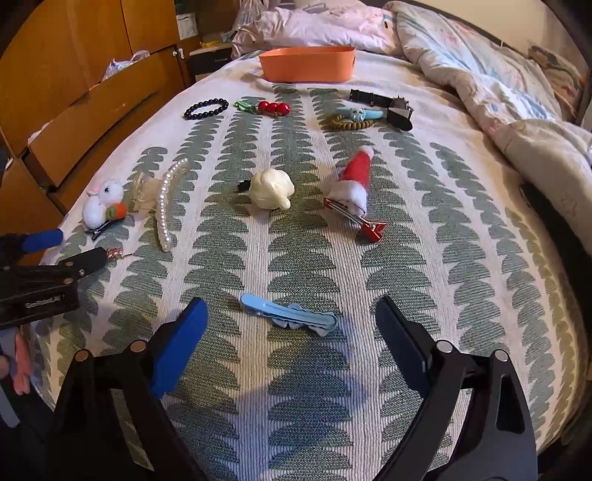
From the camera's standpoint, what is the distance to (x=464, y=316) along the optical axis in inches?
4.63

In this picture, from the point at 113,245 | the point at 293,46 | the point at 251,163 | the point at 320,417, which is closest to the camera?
the point at 320,417

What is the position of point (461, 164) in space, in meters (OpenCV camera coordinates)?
(0.199, -0.085, 0.205)

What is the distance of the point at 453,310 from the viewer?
12.1 centimetres

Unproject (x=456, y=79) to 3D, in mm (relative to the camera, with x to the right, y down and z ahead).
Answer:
(371, -356, 321)

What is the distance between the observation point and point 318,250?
6.18 inches

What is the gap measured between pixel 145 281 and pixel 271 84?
39.6cm

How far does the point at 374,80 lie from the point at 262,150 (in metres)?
0.347

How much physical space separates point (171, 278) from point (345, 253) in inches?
5.06

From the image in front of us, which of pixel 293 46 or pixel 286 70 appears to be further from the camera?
pixel 293 46

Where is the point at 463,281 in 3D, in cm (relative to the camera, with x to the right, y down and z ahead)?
(12.4, 3.2, 12.9)

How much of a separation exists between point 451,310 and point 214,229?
7.50 inches

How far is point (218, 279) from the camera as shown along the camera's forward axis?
0.502 ft

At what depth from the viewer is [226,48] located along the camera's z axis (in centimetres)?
104.5

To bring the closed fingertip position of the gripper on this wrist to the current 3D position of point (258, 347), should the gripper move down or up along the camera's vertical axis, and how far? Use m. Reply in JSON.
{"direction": "down", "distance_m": 0.029}

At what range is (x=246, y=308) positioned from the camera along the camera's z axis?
0.454 feet

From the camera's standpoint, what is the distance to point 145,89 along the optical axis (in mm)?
773

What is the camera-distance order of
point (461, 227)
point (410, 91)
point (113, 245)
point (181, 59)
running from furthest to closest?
point (181, 59)
point (410, 91)
point (113, 245)
point (461, 227)

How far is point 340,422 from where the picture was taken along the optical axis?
0.093m

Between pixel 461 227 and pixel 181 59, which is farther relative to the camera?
pixel 181 59

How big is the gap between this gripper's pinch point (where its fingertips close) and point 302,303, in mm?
12

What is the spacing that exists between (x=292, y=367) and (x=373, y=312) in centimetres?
5.8

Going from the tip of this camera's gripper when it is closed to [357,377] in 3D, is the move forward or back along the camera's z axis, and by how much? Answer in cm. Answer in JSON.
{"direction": "back", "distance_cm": 2.1}

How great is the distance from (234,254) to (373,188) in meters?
0.121

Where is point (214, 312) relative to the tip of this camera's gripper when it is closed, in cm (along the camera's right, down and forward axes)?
(-5.2, 1.3, 0.9)

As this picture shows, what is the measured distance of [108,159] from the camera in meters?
0.289
